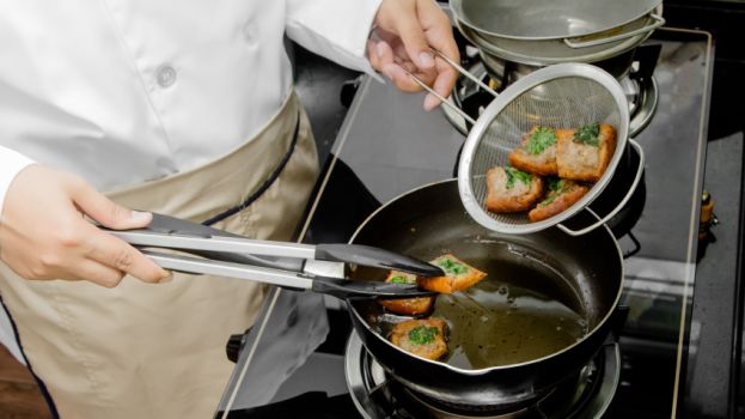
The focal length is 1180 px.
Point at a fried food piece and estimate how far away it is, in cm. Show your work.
Position in the image: (452, 275)
Edge pixels: (416, 280), (484, 272)
Size in pixels = sqrt((484 - 416)^2 + (280 - 272)^2) = 68 px
Real size ≈ 5.6 cm
Distance = focal length * real size / size in pixels = 1180 * 5.6 / 68 = 97.2 cm
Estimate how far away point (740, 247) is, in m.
1.06
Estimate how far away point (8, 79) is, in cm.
95.9
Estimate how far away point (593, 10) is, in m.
1.16
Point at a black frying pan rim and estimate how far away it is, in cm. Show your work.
Position in the image: (490, 368)
Edge pixels: (347, 301), (612, 315)
Size in pixels = sqrt((612 - 347)^2 + (315 - 301)^2) = 265 px
Real size ≈ 19.0 cm
Distance = focal length * real size / size in pixels = 1180 * 19.0 / 265 = 84.6 cm
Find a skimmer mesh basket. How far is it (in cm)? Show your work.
Position in the image: (529, 113)
Edge pixels: (463, 202), (606, 73)
Size in pixels = sqrt((606 - 463)^2 + (202 - 73)^2) = 193 px
Real size ≈ 16.8 cm
Distance = focal length * real size / size in pixels = 1180 * 16.8 / 193 = 102.7 cm
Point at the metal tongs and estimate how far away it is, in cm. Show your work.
Position in the image: (273, 259)
Edge pixels: (108, 230), (443, 273)
Size in pixels = sqrt((443 - 108)^2 + (273 - 230)^2) = 338 px
Real size ≈ 25.2 cm
Distance = focal length * real size / size in pixels = 1180 * 25.2 / 338 = 88.0 cm
